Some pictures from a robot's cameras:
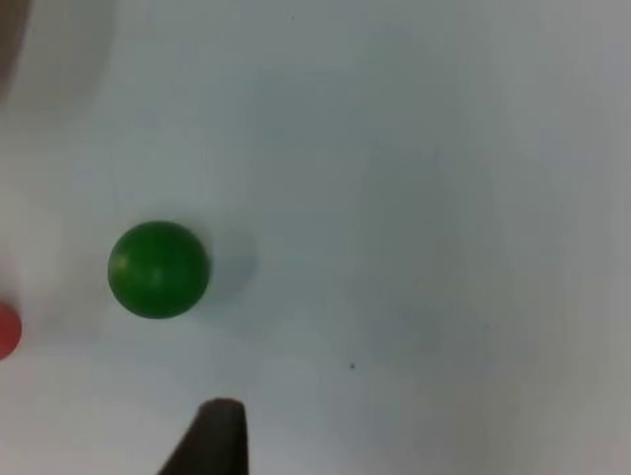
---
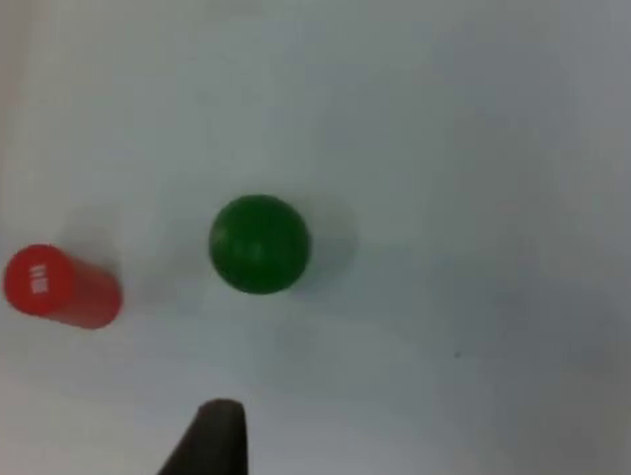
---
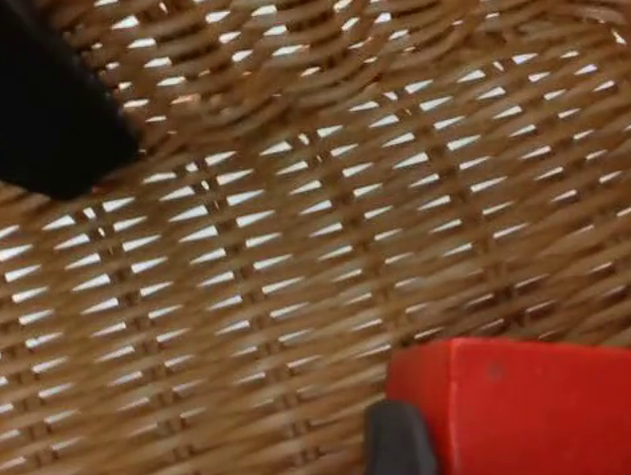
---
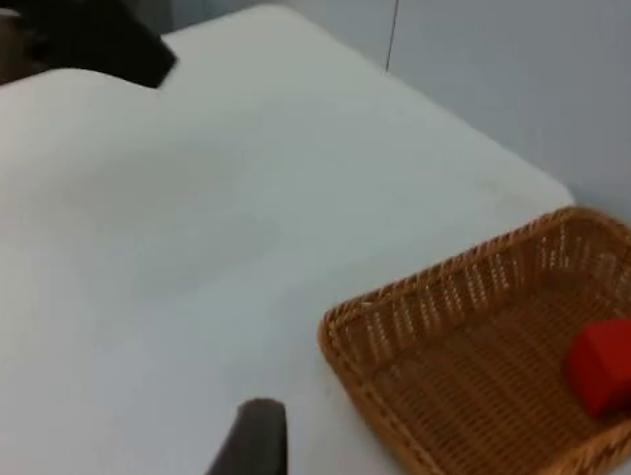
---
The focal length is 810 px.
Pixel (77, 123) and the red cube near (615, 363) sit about 0.58 meters from each other.
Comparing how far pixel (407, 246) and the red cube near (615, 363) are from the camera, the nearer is the red cube near (615, 363).
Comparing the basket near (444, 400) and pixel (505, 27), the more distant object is pixel (505, 27).
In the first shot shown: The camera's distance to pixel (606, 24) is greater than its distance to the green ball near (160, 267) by 0.07 meters.
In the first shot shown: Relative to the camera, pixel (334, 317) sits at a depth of 0.37 meters.
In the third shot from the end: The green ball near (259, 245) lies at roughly 0.33 meters from the camera.
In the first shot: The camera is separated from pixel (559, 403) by 0.36 meters.
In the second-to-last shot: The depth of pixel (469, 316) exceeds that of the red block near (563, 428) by 0.07 meters.
